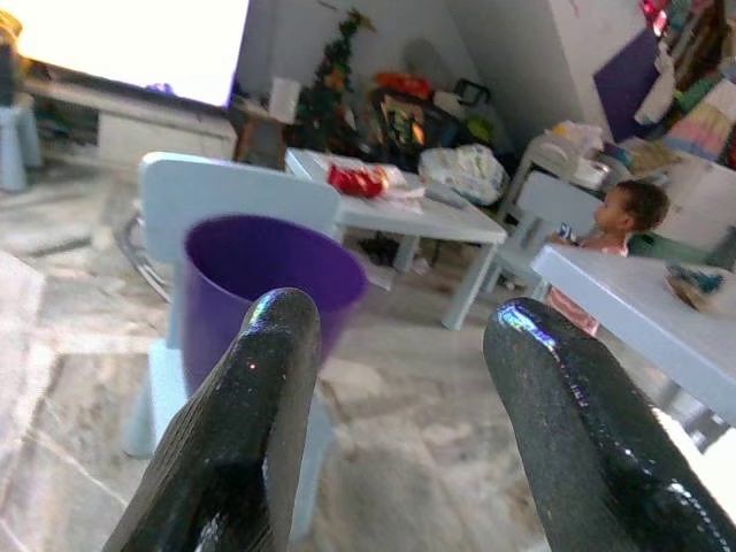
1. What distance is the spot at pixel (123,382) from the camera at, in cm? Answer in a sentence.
Measured from the camera, the spot at pixel (123,382) is 108.8 centimetres away.
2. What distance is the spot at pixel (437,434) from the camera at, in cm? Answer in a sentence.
Measured from the camera, the spot at pixel (437,434) is 128.6 centimetres away.
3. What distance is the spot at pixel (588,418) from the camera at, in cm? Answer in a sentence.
Measured from the camera, the spot at pixel (588,418) is 6.4 centimetres away.
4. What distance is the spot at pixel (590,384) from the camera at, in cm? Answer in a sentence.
Measured from the camera, the spot at pixel (590,384) is 6.7 centimetres away.
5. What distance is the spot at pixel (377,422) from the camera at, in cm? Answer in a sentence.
Measured from the camera, the spot at pixel (377,422) is 124.4 centimetres away.
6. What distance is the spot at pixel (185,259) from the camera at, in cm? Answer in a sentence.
Measured from the camera, the spot at pixel (185,259) is 59.7 centimetres away.
